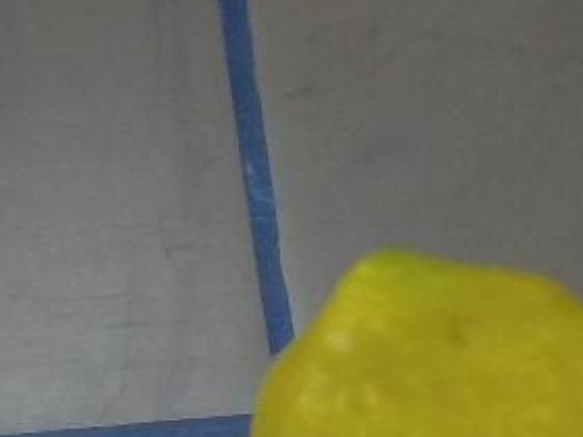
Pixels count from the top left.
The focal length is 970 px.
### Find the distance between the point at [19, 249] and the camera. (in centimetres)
36.4 centimeters

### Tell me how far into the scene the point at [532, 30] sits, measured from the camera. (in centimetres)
31.9 centimeters

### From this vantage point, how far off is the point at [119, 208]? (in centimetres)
35.5 centimeters

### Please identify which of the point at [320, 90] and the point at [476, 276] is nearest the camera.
the point at [476, 276]

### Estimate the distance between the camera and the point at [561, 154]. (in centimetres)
32.4 centimeters

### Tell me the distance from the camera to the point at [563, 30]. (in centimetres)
31.7 centimeters

